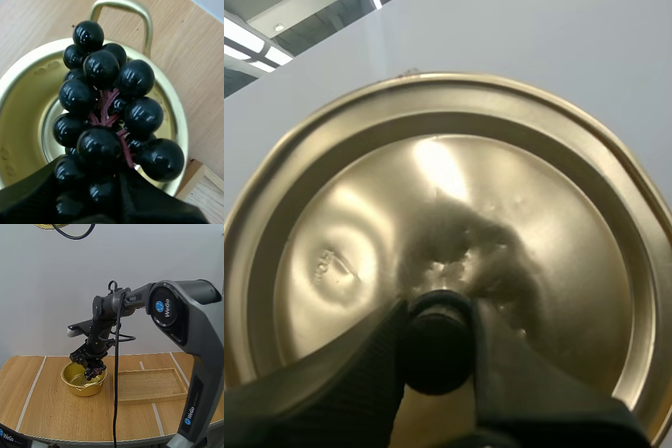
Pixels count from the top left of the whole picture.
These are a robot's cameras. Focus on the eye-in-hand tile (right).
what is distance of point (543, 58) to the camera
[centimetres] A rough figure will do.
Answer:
It's 39 centimetres away.
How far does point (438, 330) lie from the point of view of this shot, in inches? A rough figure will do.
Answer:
Roughly 4 inches.
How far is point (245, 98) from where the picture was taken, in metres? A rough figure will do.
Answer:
0.44 metres.
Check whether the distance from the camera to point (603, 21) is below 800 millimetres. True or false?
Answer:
true
